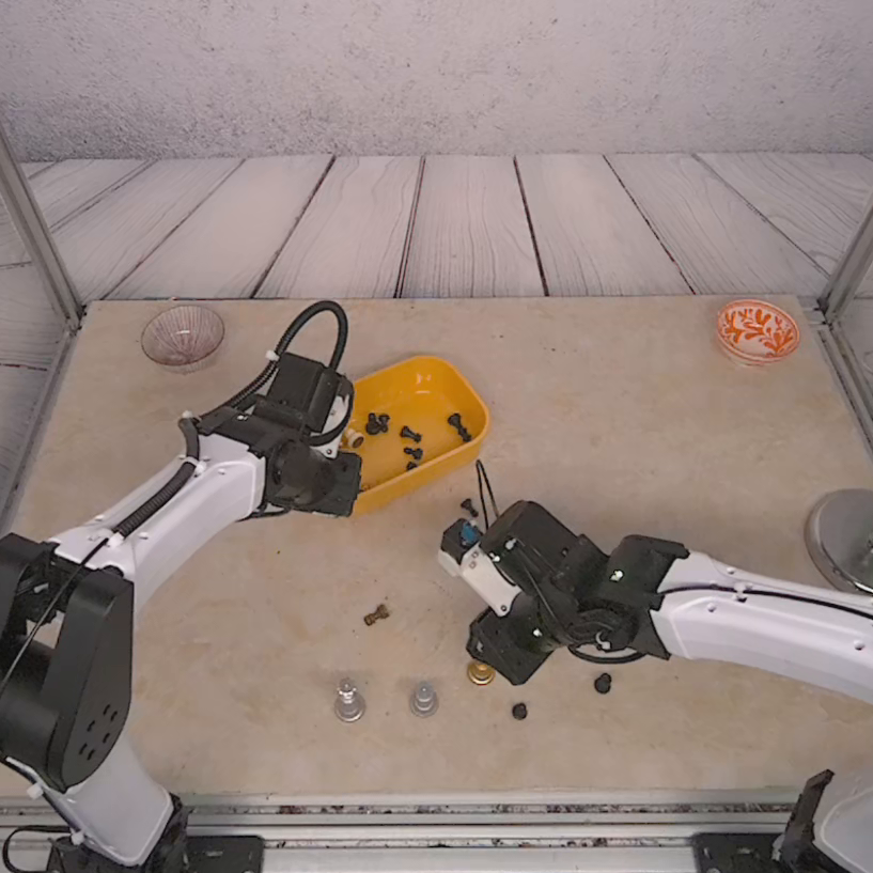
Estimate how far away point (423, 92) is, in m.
1.013
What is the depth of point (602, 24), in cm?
94.8
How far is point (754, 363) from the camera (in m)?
1.118
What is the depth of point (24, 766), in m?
0.461
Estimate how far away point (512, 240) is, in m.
1.191
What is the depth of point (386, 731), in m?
0.840
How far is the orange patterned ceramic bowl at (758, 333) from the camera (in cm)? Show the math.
Physical size ≈ 11.3 cm
Opposite edges: (716, 333), (800, 333)
Size in pixels = 800 − 716 = 84 px
Focal length ≈ 810 px
Distance from the camera = focal length × physical size ÷ size in pixels = 810 × 11.3 ÷ 84 = 109.0 cm
